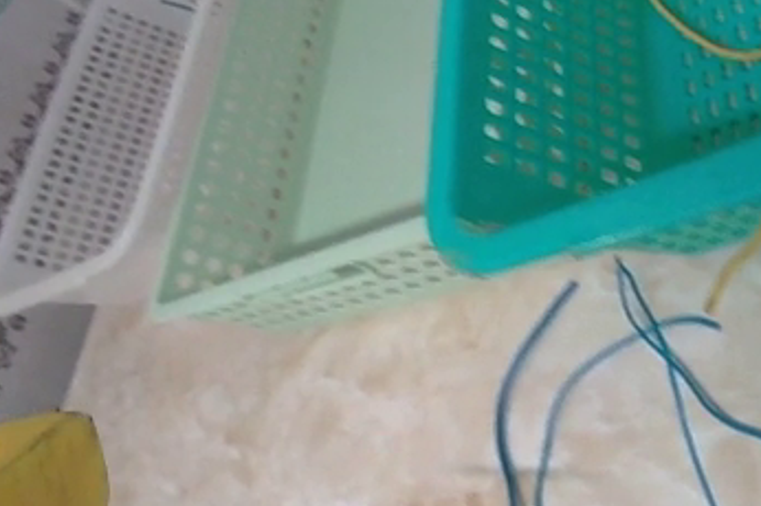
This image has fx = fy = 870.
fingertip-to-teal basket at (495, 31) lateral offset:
right 0.9 centimetres
